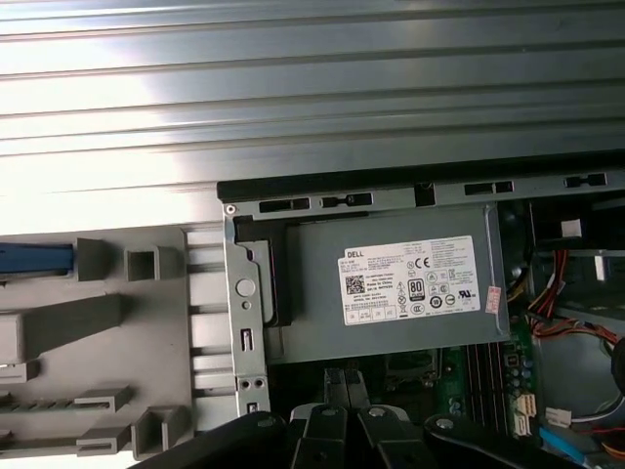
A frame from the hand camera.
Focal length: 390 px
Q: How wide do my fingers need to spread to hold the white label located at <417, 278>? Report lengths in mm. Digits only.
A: 42
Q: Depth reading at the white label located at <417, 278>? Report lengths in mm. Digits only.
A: 217
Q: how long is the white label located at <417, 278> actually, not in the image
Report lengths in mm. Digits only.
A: 76
